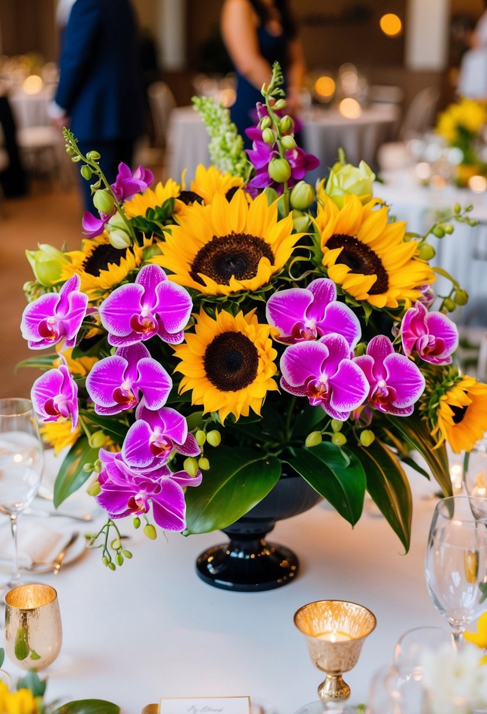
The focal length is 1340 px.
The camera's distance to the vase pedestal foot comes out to 5.1 feet.
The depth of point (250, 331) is 4.5 feet.
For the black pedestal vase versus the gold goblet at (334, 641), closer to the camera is the gold goblet.
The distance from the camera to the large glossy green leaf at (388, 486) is 4.7 feet.
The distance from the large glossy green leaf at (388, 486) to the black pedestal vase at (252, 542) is 0.7 feet.
